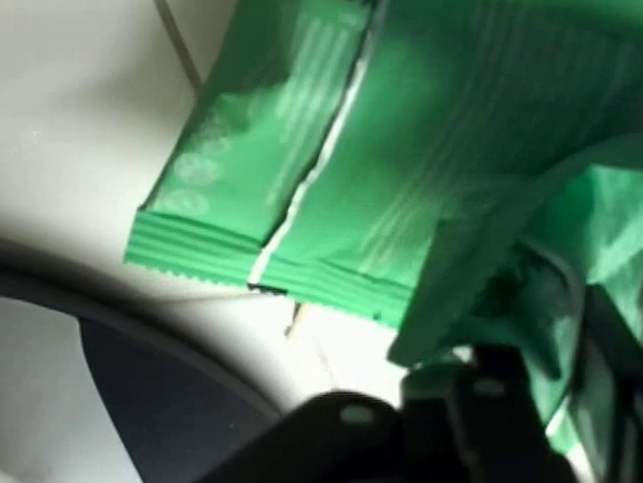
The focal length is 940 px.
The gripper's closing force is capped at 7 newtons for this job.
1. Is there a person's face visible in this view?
No, there is no face in view.
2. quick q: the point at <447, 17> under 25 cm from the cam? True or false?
True.
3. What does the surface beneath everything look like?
It is a pale, whitish surface with thin dark lines, like tiles.
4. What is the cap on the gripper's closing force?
7 newtons
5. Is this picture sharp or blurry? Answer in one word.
Blurry
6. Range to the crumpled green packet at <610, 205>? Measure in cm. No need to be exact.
16 cm.
